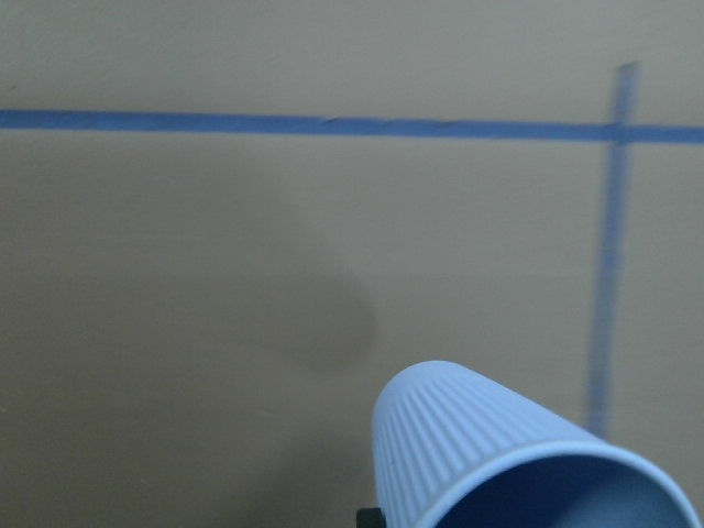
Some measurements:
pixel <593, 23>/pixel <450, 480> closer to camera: pixel <450, 480>
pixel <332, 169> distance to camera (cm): 27.7
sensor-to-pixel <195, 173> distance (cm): 27.1
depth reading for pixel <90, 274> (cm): 27.1
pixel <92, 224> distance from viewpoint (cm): 26.9
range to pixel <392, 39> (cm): 27.4
